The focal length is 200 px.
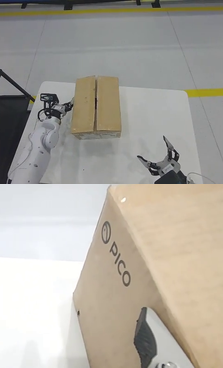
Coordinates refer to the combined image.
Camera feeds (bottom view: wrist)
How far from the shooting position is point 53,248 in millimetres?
1178

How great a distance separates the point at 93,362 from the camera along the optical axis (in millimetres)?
227

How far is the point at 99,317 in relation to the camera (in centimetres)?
20.7

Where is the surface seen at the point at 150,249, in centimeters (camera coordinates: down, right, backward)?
(-1.8, 2.5, -14.8)

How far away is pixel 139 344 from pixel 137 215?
0.318 ft

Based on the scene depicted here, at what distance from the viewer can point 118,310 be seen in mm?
172

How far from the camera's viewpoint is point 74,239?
1285 millimetres

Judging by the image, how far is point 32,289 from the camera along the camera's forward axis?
0.907 ft

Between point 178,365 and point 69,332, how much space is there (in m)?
0.185

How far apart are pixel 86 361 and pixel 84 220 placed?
1.324m

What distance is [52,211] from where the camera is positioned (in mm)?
1414

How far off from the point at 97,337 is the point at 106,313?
0.039 m

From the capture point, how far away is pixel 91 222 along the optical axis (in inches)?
57.36

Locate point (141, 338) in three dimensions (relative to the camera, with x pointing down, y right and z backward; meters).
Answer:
(0.036, 0.017, -0.117)

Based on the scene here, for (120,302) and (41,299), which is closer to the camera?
(120,302)

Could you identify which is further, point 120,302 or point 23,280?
point 23,280

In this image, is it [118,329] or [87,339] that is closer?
[118,329]
